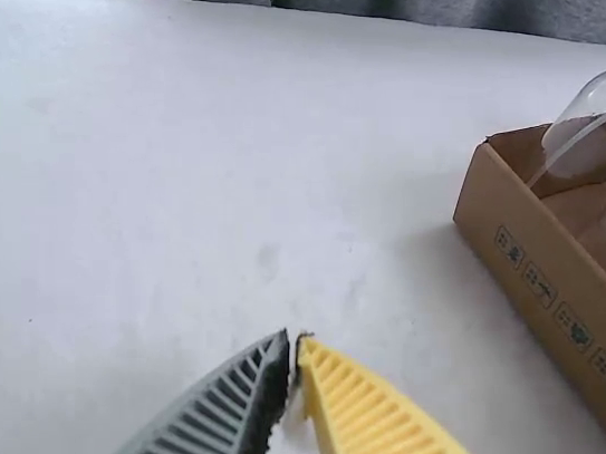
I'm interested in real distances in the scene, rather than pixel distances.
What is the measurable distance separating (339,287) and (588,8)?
37.1cm

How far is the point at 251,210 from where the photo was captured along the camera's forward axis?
0.296 metres

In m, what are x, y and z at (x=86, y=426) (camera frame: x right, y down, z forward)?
(-0.088, 0.082, 0.209)

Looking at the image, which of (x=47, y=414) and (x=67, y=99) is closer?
(x=47, y=414)

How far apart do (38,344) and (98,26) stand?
295 millimetres

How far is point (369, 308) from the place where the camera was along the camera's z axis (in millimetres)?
258

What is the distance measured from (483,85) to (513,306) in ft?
0.680

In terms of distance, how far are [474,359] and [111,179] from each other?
0.231 meters

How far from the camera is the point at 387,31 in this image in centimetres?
44.8

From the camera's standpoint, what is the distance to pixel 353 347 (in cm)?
24.3

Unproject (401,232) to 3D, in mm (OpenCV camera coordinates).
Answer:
(57, 3, 291)

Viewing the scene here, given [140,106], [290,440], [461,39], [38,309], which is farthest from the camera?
[461,39]

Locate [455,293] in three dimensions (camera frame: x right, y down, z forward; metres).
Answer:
(0.081, 0.035, 0.262)

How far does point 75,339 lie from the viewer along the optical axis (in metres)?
0.241

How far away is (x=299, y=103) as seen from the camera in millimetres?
368

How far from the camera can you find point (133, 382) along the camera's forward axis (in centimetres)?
22.5

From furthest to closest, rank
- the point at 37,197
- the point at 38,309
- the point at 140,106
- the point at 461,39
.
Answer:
1. the point at 461,39
2. the point at 140,106
3. the point at 37,197
4. the point at 38,309

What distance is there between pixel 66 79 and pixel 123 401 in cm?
25.6

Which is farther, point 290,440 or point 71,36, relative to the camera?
point 71,36

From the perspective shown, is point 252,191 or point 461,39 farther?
point 461,39

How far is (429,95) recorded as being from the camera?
384mm

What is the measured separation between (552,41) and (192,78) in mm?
320

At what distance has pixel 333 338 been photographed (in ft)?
0.805
